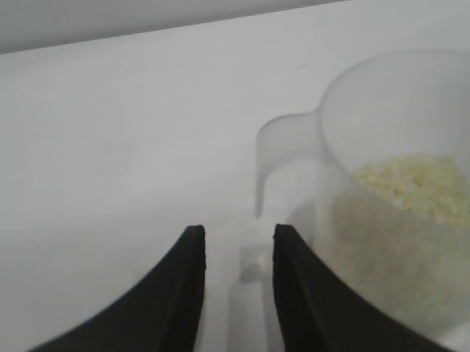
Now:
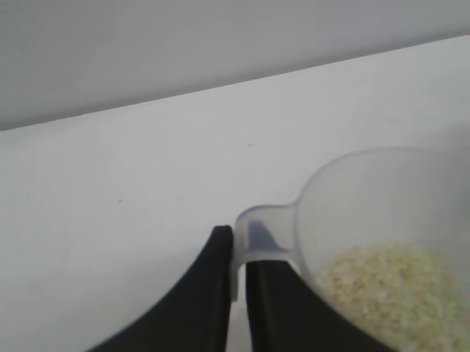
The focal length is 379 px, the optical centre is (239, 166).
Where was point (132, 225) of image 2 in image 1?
[169, 138]
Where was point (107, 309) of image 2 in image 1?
[147, 204]
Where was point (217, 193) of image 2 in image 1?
[249, 116]
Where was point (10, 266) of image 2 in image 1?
[61, 165]
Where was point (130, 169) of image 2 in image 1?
[167, 90]
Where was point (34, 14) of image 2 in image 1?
out of view
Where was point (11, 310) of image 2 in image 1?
[63, 199]
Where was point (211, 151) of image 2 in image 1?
[244, 79]
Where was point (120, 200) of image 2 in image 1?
[158, 117]
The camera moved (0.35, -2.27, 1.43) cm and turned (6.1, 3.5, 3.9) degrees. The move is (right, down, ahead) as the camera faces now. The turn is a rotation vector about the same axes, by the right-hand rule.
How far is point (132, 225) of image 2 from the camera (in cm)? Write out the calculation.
Match in image 1: (169, 138)
Lens distortion: small
Corrected for the turn = (169, 138) rotated by (-6.1, -3.5, -3.9) degrees = (144, 184)
Parallax in y = 184 - 225 = -41 px
Pixels from centre = 184 - 166 = 18 px
Depth = (focal length · move down - pixels from centre · move ahead) / parallax = (379 · (-2.27) - 18 · 1.43) / (-41) = (-860.33 - 25.74) / (-41) = -886.07 / (-41) = 21.6 cm
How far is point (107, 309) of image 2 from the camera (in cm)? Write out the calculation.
Match in image 1: (147, 204)
Lens distortion: small
Corrected for the turn = (147, 204) rotated by (-6.1, -3.5, -3.9) degrees = (125, 254)
Parallax in y = 254 - 309 = -55 px
Pixels from centre = 254 - 166 = 88 px
Depth = (focal length · move down - pixels from centre · move ahead) / parallax = (379 · (-2.27) - 88 · 1.43) / (-55) = (-860.33 - 125.84) / (-55) = -986.17 / (-55) = 17.9 cm
